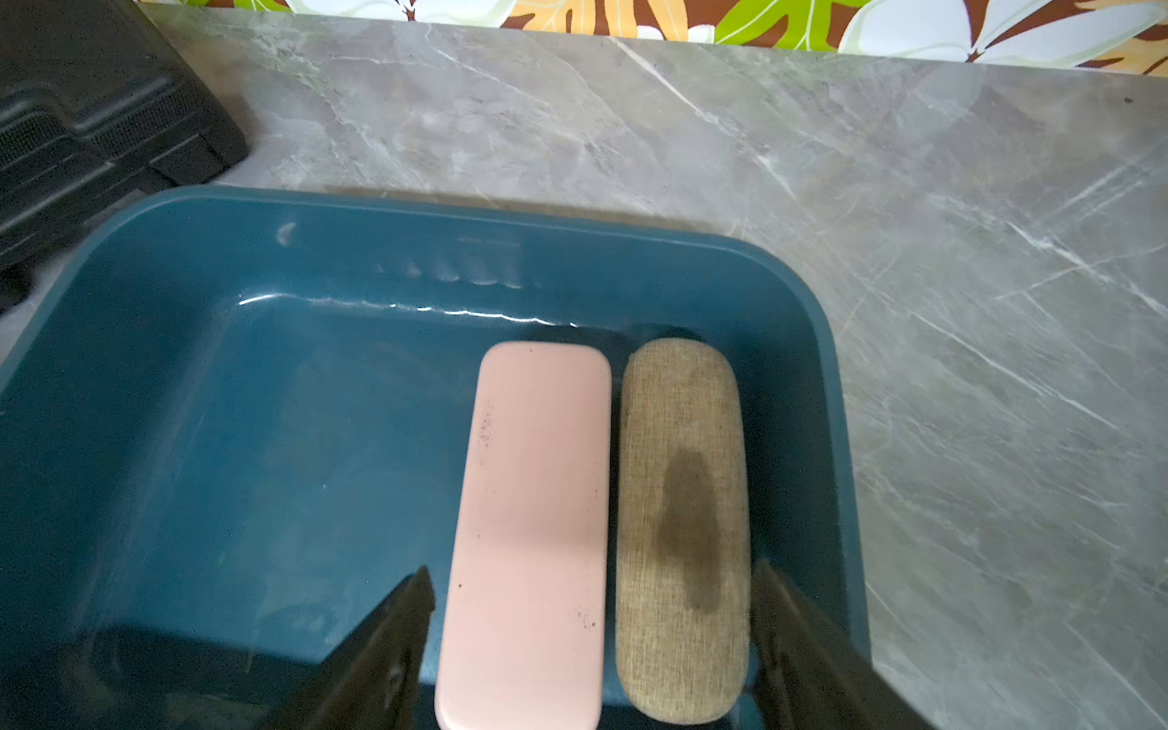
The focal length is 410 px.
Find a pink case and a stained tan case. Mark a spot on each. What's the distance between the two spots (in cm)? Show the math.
Pink case: at (521, 657), depth ≈ 17.1 cm
Stained tan case: at (683, 528), depth ≈ 18.3 cm
Difference across the image ≈ 8.4 cm
Depth difference = 18.3 − 17.1 = 1.2 cm
Total distance = √(difference across the image² + depth difference²) = √(8.4² + 1.2²) = 8.5 cm
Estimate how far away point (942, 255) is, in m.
0.28
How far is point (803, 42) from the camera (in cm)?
36.4
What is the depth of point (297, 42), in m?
0.35
